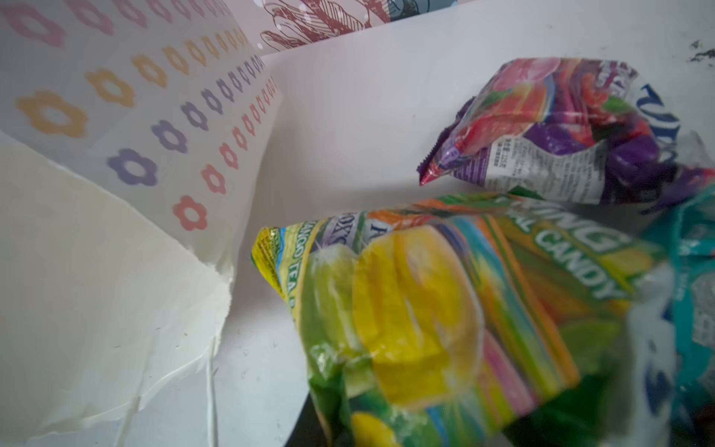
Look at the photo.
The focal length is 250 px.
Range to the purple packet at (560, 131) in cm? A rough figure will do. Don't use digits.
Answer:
twelve centimetres
